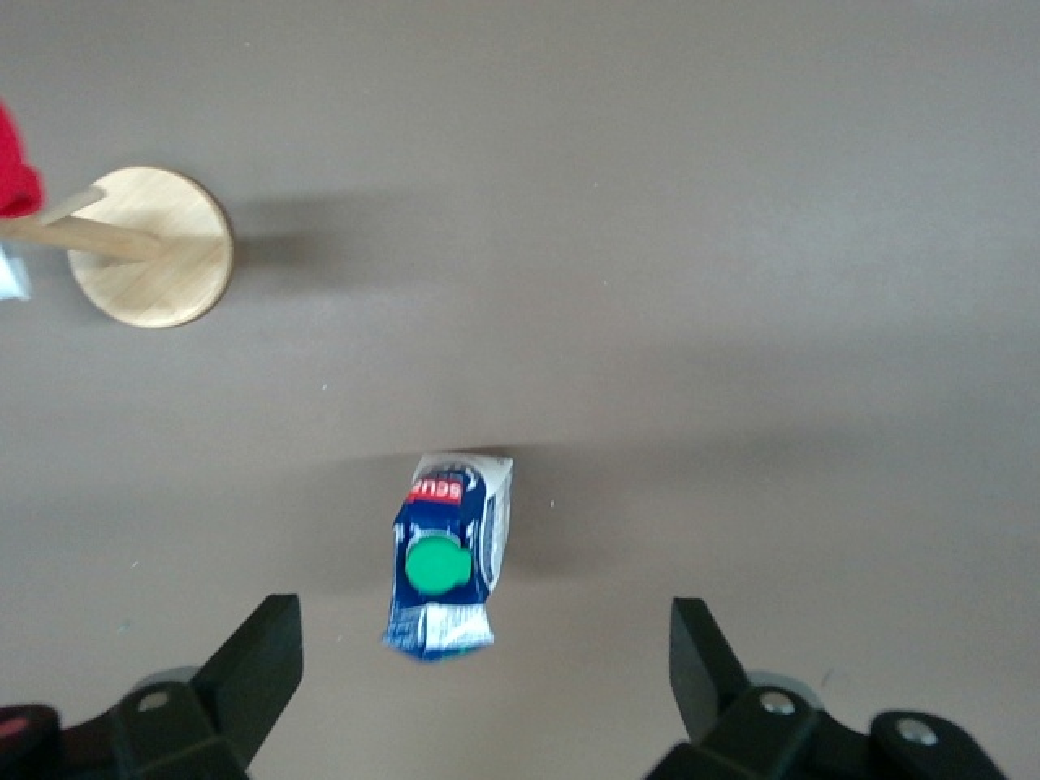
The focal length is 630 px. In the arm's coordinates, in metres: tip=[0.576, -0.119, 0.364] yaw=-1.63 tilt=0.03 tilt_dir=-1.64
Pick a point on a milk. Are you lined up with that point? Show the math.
Milk: at (447, 558)
Spot straight below the gripper: (500, 432)
Gap right in the picture ≈ -0.029 m
Gap up in the picture ≈ -0.042 m
Picture right, in the arm's axes = (cos(yaw), sin(yaw)) = (cos(-1.63), sin(-1.63)) = (-0.059, -0.998)
Picture up, in the arm's axes = (-sin(yaw), cos(yaw)) = (0.998, -0.059)
Move = gap right · picture right + gap up · picture up = -0.029 · (-0.059, -0.998) + (-0.042) · (0.998, -0.059) = (-0.040, 0.031) m
Goal = tip + move = (0.576, -0.119) + (-0.040, 0.031) = (0.536, -0.088) m
Length of the move = √((-0.040)² + 0.031²) = 0.051 m
Lined up (within 0.02 m)? 0.051 ≥ 0.02, so no
